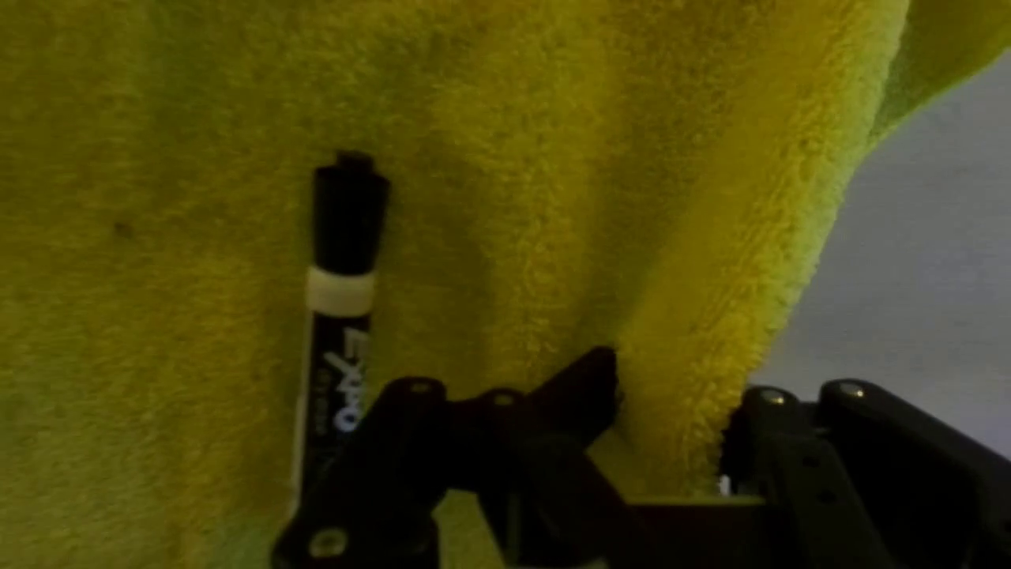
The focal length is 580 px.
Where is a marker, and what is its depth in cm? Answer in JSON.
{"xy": [340, 340], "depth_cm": 14.7}
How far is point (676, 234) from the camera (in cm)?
14.1
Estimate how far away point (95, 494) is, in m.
0.158
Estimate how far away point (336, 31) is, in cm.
12.8
